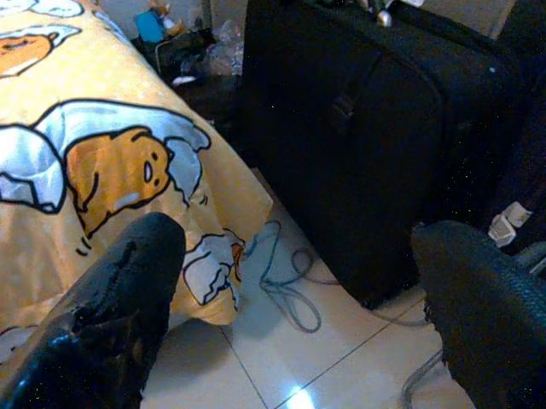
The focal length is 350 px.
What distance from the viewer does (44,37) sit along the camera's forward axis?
20.49 inches

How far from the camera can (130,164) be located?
1.507ft

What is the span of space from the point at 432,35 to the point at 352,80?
0.147m

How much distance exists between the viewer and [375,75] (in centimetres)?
56.9

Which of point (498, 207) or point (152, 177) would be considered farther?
point (498, 207)

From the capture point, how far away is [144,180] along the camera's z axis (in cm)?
47.6

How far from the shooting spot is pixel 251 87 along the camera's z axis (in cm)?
100.1

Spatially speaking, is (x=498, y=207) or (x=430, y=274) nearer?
(x=430, y=274)

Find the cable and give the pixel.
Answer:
[287, 285]

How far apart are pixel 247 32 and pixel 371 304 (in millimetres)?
789

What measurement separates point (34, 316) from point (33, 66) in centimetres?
33.9

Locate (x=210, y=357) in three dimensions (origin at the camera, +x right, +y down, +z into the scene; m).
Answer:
(-0.145, 0.360, 0.802)

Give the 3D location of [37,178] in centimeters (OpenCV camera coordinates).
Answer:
(-27.8, -2.8, 40.9)

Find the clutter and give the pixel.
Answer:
(178, 38)

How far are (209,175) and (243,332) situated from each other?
45.2cm

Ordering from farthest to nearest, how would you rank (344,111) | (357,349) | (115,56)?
(357,349), (344,111), (115,56)

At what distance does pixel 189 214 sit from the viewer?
54.2cm

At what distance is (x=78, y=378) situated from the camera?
0.057 meters

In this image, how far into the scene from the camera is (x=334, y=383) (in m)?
0.772
